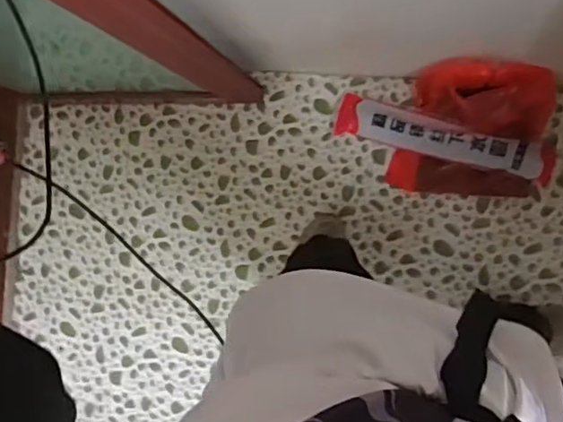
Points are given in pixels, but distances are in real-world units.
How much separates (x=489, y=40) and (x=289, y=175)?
51.9cm

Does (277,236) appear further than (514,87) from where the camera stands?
Yes

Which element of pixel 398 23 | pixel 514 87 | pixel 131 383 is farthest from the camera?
pixel 131 383

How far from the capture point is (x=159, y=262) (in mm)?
1446

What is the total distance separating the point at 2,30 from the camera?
1403 millimetres

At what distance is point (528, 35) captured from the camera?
4.070 ft

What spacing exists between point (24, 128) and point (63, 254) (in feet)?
1.052

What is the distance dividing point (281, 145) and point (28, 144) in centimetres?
63.7

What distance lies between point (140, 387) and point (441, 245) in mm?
781

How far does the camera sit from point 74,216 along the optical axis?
1466 mm

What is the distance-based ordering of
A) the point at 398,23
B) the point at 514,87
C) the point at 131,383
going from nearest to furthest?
1. the point at 514,87
2. the point at 398,23
3. the point at 131,383

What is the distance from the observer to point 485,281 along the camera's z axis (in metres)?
1.295

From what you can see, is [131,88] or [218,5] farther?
[131,88]

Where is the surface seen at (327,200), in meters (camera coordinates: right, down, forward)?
(0.105, -0.024, 1.369)

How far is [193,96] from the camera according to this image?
1.410 m

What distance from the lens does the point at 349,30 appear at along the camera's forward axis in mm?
1327

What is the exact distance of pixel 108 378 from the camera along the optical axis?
58.08 inches

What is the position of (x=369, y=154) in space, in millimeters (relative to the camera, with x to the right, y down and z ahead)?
(197, -126, 1347)

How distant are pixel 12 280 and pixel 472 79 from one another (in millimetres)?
1193

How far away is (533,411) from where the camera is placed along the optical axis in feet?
1.414

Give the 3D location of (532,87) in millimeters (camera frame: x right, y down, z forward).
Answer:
(479, -236, 1148)

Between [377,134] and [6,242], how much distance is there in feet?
3.068

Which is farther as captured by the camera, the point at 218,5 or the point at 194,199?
the point at 194,199
